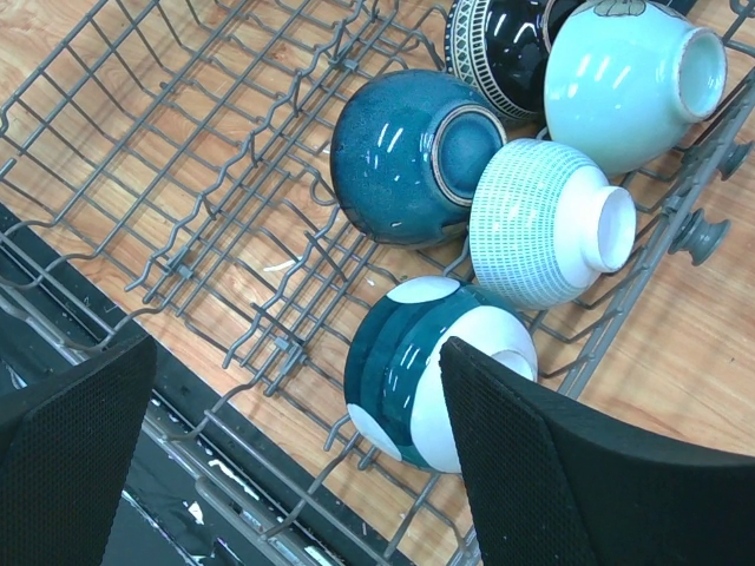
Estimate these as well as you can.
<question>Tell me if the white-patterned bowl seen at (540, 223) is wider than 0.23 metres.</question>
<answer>No</answer>
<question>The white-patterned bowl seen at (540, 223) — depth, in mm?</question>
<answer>~280 millimetres</answer>
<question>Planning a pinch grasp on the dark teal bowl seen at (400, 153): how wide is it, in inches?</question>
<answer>~3.7 inches</answer>
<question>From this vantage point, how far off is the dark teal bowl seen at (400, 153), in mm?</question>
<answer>~298 millimetres</answer>
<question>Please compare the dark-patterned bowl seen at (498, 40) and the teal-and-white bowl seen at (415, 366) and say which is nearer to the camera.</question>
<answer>The teal-and-white bowl</answer>
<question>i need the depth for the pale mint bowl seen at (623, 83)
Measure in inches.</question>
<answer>~11.7 inches</answer>
